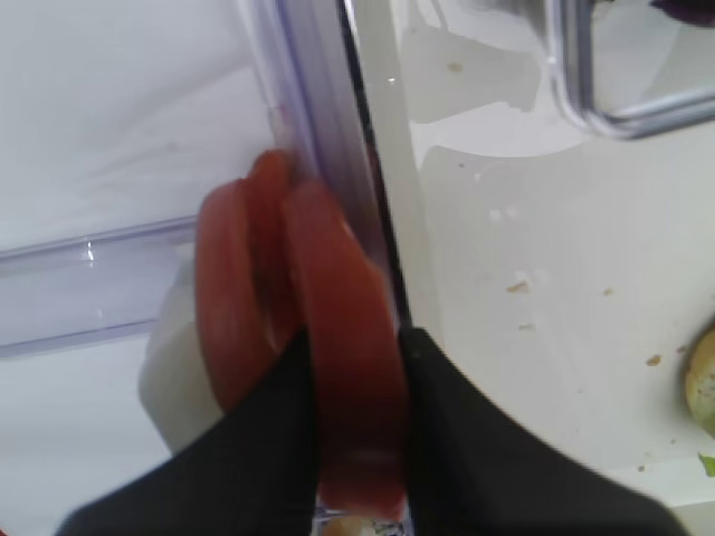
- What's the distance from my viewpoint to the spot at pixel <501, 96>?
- 12.9 centimeters
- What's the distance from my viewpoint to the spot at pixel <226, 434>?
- 7.6 centimeters
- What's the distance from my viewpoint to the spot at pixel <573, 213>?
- 14.6 centimeters
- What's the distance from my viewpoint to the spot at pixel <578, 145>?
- 13.6 centimeters
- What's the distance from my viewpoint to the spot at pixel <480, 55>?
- 12.4 centimeters
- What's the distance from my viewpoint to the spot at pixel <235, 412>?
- 8.2 centimeters
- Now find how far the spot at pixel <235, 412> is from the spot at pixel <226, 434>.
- 0.7 centimeters
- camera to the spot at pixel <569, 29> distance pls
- 7.5 centimeters
